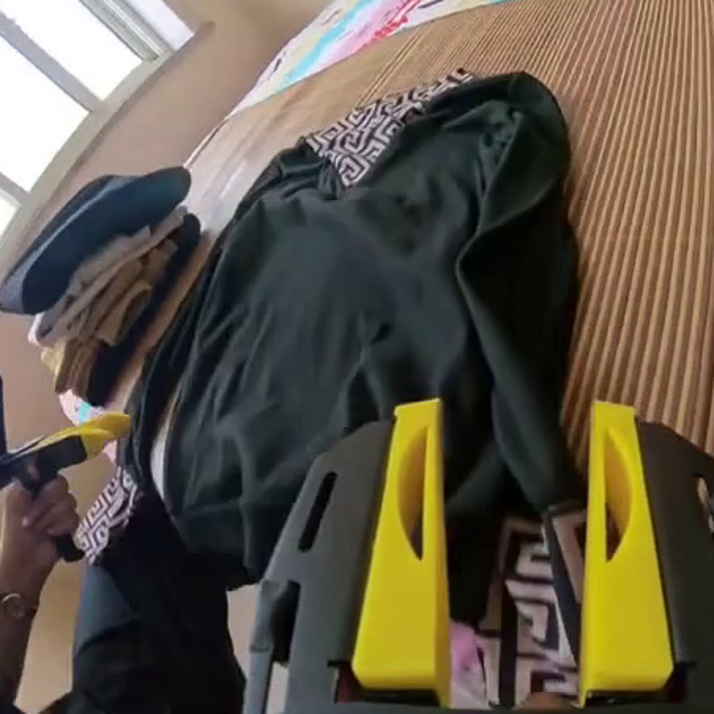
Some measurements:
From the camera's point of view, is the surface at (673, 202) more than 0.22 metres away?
yes

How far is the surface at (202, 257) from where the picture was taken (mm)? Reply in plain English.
The camera is separated from the surface at (202, 257) by 1002 millimetres.

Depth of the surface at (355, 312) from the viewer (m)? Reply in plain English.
The surface at (355, 312) appears at a camera distance of 0.503 metres.

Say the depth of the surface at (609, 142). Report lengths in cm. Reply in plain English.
The z-distance from the camera to the surface at (609, 142) is 42.1 centimetres.

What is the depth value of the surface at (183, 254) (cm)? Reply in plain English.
The surface at (183, 254) is at a depth of 105.4 centimetres.

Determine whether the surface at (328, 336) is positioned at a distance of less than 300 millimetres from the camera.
no

